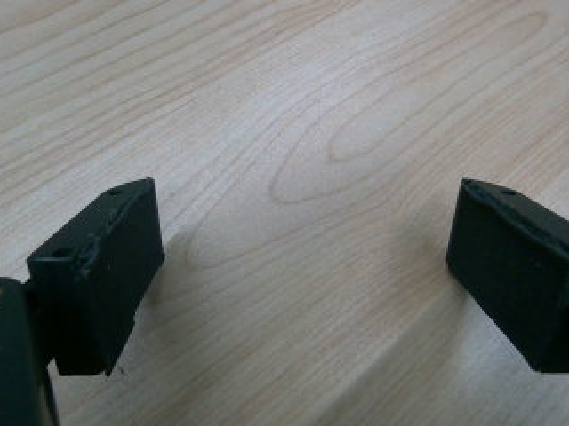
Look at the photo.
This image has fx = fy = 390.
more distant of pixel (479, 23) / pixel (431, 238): pixel (479, 23)
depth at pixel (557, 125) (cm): 12.1
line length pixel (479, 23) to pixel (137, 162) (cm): 13.0
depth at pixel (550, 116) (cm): 12.3
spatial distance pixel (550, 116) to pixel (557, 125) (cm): 0.4
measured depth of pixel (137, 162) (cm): 11.5
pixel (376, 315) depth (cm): 9.9
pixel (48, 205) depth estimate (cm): 10.9
